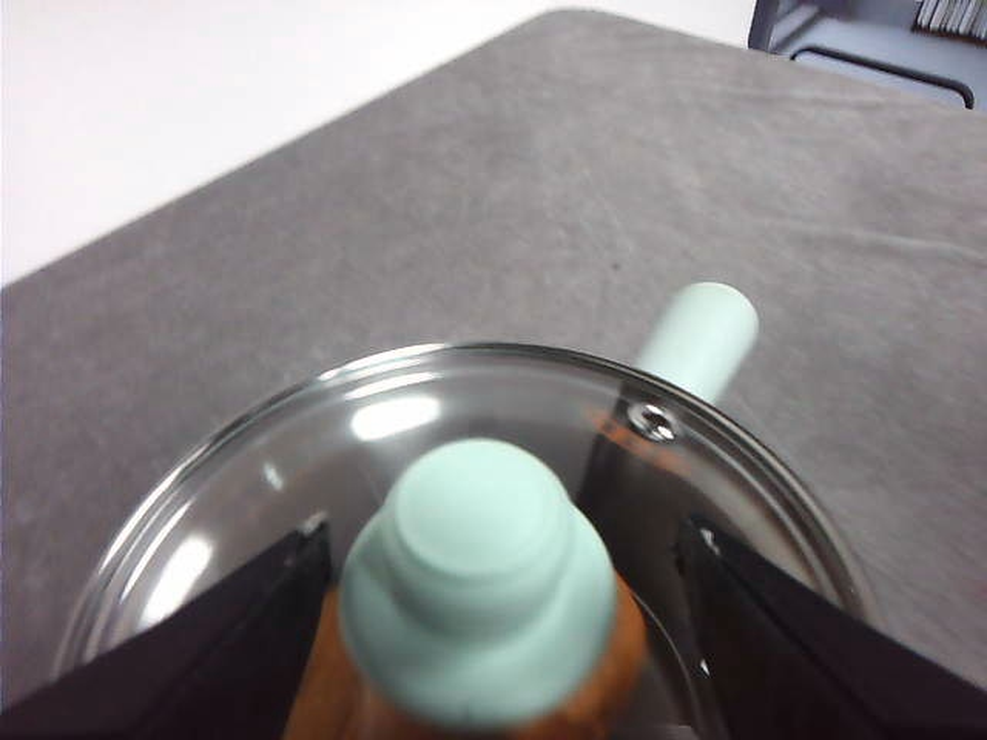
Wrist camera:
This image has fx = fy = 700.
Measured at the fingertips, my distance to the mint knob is 0.02 m.
